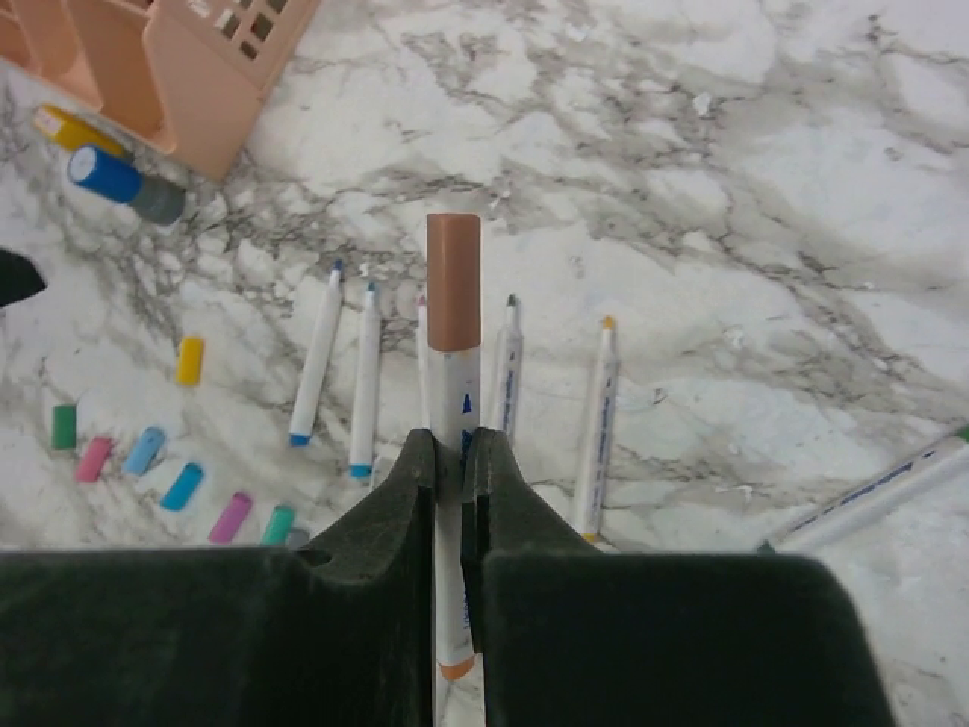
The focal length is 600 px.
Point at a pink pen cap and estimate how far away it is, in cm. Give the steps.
Position in the image: (99, 450)
Endpoints: (83, 480), (104, 438)
Apparent size = √((104 − 83)² + (480 − 438)²) = 47 px
Physical size ≈ 3.2 cm
Depth = focal length × physical size ÷ apparent size = 600 × 3.2 ÷ 47 = 40.9 cm
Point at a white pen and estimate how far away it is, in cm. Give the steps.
Position in the image: (318, 355)
Endpoints: (296, 445), (339, 261)
Apparent size = √((339 − 296)² + (445 − 261)²) = 189 px
Physical size ≈ 11.2 cm
Depth = focal length × physical size ÷ apparent size = 600 × 11.2 ÷ 189 = 35.6 cm
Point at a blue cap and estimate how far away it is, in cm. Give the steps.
Position in the image: (96, 170)
Endpoints: (95, 193), (113, 156)
Apparent size = √((113 − 95)² + (193 − 156)²) = 41 px
Physical size ≈ 2.5 cm
Depth = focal length × physical size ÷ apparent size = 600 × 2.5 ÷ 41 = 36.6 cm
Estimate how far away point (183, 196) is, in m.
0.416
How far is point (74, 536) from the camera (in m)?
0.404
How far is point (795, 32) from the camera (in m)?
0.292
